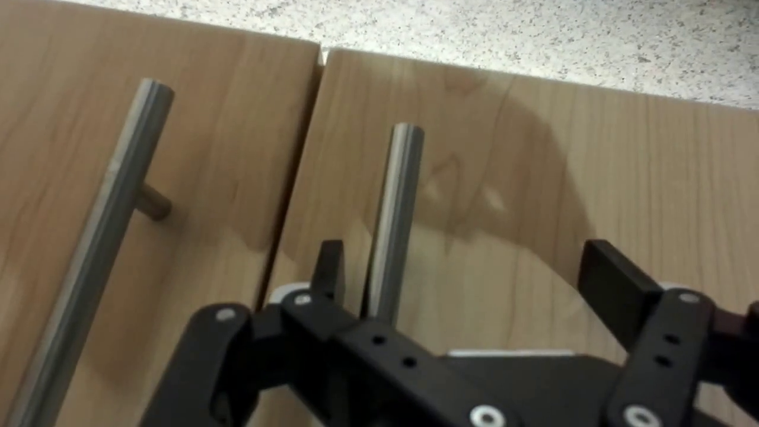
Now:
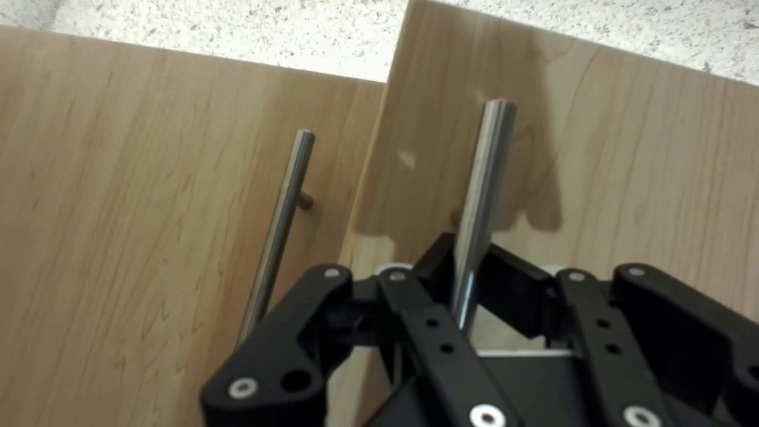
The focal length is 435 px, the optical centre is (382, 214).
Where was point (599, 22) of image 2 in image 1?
[509, 49]
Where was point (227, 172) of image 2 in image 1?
[20, 162]
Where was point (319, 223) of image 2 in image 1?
[181, 240]
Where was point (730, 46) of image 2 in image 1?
[629, 77]
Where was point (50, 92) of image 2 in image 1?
out of view
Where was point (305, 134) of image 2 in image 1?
[154, 86]
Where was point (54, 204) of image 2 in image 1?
out of view
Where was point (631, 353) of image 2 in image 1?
on the gripper
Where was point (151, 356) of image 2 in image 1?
out of view
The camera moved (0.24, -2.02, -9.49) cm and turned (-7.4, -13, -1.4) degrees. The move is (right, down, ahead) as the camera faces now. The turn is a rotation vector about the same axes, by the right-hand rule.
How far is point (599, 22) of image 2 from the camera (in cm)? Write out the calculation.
In image 1: (509, 49)
Lens distortion: small
With the camera's turn undone = (509, 49) rotated by (7.4, 13, 1.4) degrees = (644, -36)
Parallax in y = -36 - 22 = -58 px
Pixels from centre = -36 - 214 = -250 px
Depth = (focal length × move down - pixels from centre × move ahead) / parallax = (435 × (-2.02) - (-250) × (-9.49)) / (-58) = (-878.7 - 2372.5) / (-58) = -3251.2 / (-58) = 56.1 cm
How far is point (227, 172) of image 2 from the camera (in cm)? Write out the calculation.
In image 1: (20, 162)
Lens distortion: small
With the camera's turn undone = (20, 162) rotated by (7.4, 13, 1.4) degrees = (158, 108)
Parallax in x = 158 - 227 = -69 px
Pixels from centre = 158 - 382 = -224 px
Depth = (focal length × move right - pixels from centre × move ahead) / parallax = (435 × 0.24 - (-224) × (-9.49)) / (-69) = (104.4 - 2125.76) / (-69) = -2021.36 / (-69) = 29.3 cm
